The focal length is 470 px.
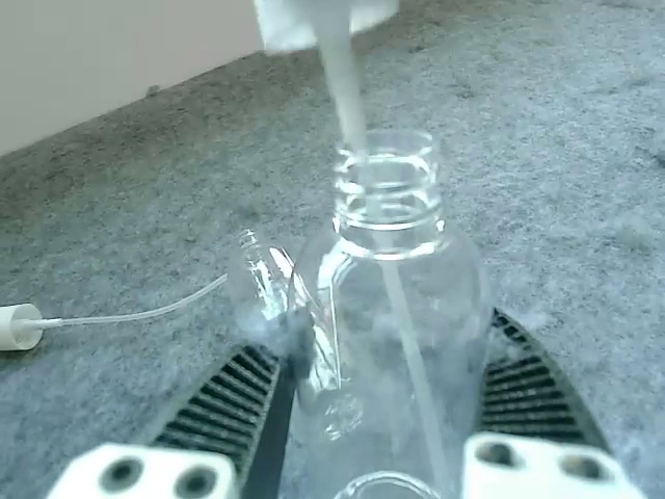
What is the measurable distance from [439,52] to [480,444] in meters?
0.437

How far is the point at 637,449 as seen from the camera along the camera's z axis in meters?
0.176

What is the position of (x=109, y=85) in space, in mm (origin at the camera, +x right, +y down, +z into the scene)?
(-196, -144, 416)

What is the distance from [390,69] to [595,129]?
7.27 inches

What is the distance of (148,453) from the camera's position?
0.076 meters

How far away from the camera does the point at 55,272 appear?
0.278 metres

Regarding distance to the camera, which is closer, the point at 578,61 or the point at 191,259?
the point at 191,259

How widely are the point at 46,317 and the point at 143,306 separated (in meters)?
0.054

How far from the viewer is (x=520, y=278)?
0.788 feet

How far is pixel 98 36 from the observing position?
1.285 feet

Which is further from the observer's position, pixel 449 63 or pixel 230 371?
pixel 449 63

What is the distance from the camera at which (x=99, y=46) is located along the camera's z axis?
0.396 meters

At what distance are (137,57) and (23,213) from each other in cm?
17.9

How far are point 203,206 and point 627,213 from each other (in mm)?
255

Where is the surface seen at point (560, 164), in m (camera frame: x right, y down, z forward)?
(0.147, -0.054, 0.303)

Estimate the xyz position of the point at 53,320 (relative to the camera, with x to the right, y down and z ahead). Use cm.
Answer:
(-13.9, 3.6, 23.5)

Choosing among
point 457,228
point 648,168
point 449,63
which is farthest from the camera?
point 449,63

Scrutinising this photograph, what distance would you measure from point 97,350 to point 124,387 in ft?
0.098

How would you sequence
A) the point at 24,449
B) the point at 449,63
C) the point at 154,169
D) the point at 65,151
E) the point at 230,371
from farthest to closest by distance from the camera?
1. the point at 449,63
2. the point at 65,151
3. the point at 154,169
4. the point at 24,449
5. the point at 230,371

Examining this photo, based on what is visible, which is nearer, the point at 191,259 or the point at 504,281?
the point at 504,281

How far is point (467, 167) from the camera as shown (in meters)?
0.312

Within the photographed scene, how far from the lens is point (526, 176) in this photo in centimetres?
29.8

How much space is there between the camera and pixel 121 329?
0.243 m
